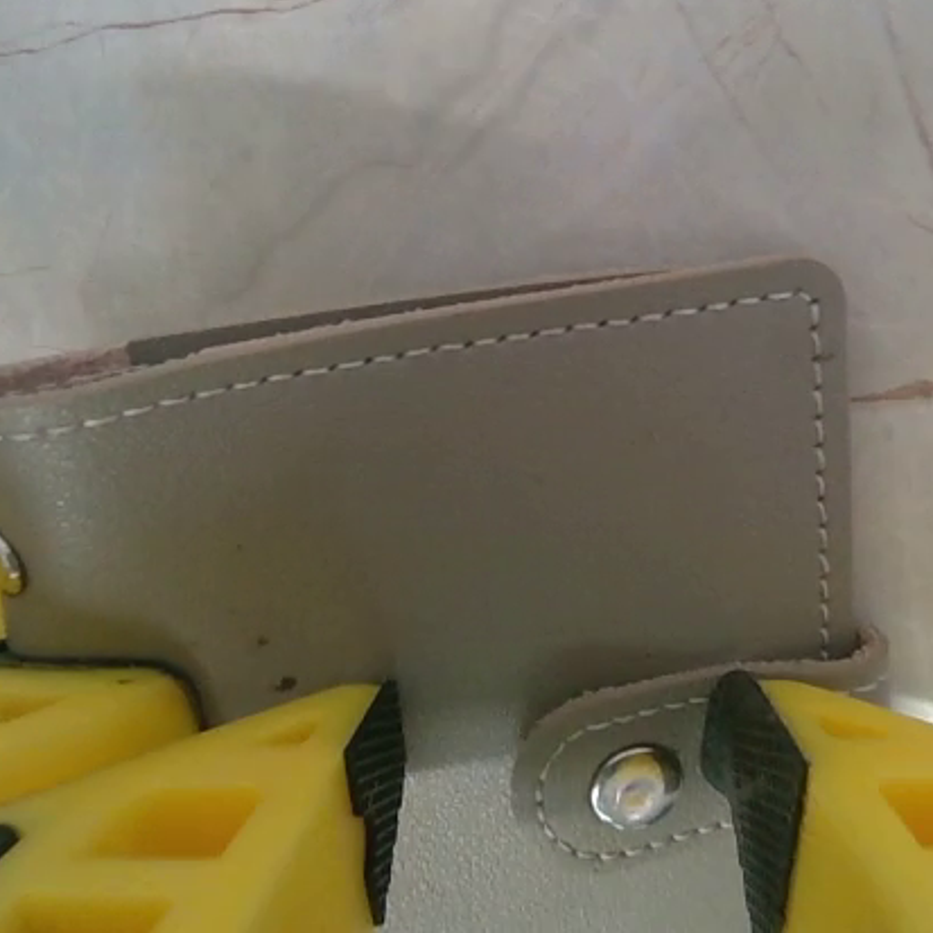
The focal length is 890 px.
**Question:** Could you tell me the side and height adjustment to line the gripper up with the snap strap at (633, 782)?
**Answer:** Roughly 7 mm to the right and 5 mm down.

